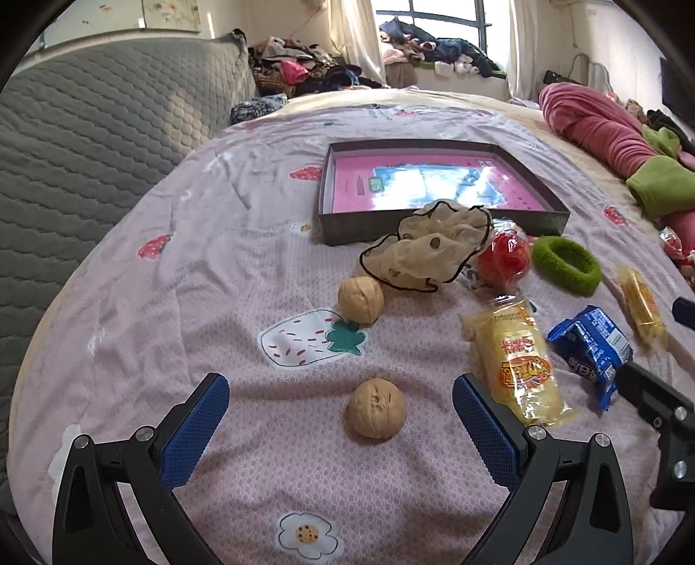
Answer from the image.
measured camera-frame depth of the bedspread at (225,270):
25 cm.
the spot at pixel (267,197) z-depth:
35 cm.
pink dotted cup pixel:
Not visible.
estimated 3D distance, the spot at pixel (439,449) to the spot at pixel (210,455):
14 cm.
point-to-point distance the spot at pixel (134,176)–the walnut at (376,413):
74 cm.
